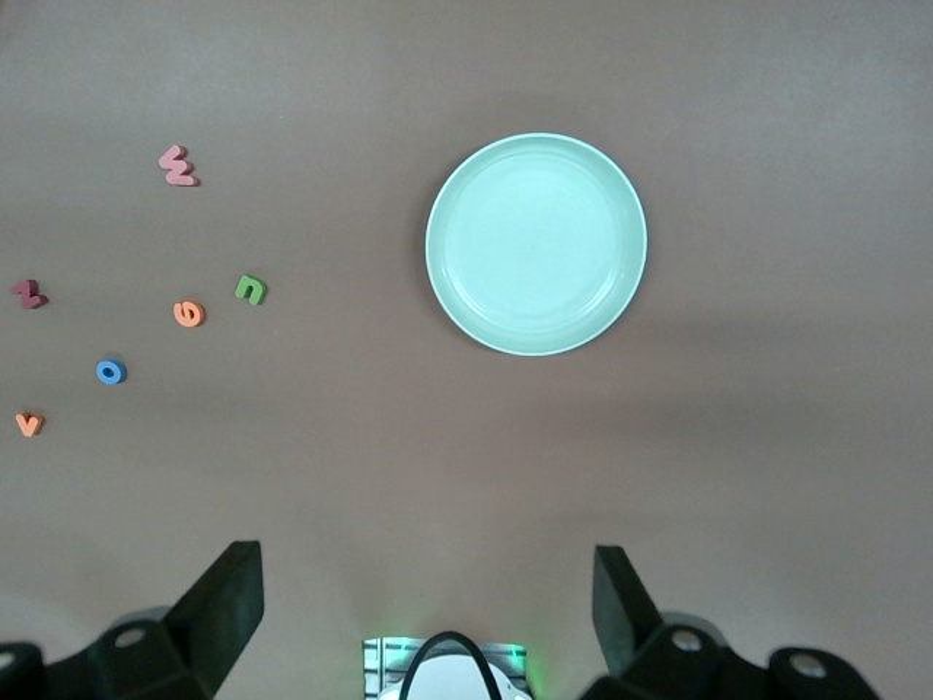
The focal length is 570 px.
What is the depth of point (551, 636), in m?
0.67
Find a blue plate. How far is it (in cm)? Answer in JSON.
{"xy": [535, 225], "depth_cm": 52.1}
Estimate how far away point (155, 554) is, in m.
0.65
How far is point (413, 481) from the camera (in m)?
0.61
